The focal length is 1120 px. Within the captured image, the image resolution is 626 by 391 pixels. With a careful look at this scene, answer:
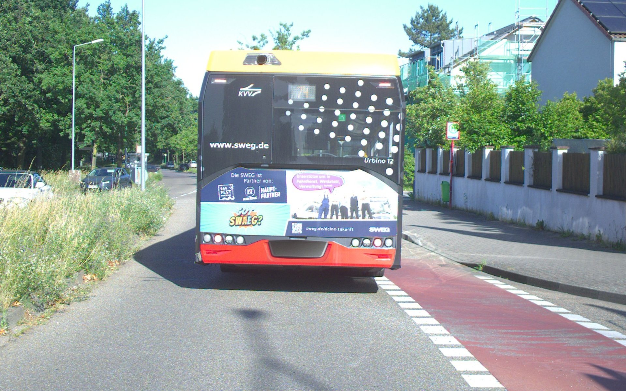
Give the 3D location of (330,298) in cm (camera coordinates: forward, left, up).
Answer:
(1406, -25, -134)

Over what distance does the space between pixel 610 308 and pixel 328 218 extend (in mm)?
3798

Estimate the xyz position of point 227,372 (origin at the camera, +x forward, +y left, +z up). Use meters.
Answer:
(8.77, 0.66, -1.41)

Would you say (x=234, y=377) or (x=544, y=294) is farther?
(x=544, y=294)

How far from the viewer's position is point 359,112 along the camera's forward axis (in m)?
13.3

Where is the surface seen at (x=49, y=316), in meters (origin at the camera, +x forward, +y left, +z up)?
(11.37, 2.66, -1.27)

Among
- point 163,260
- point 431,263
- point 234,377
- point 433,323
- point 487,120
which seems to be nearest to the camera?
point 234,377

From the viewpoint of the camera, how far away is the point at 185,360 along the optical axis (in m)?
9.33

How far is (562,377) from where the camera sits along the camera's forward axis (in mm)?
8761

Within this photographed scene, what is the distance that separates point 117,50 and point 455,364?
64.0 meters

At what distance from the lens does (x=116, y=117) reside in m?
69.7

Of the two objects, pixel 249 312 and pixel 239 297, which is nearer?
pixel 249 312

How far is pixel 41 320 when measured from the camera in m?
11.1

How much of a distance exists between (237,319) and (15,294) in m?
2.31

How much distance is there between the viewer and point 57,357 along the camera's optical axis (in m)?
9.39

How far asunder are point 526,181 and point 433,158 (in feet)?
49.9

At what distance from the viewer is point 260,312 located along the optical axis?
12.5 m

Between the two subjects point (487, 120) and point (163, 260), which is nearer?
point (163, 260)

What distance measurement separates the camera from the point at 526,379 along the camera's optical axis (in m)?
8.74

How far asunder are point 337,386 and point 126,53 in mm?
62740

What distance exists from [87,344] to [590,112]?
28.5 metres

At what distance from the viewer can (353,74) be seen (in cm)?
1324

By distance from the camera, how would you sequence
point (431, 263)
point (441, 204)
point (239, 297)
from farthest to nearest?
point (441, 204), point (431, 263), point (239, 297)
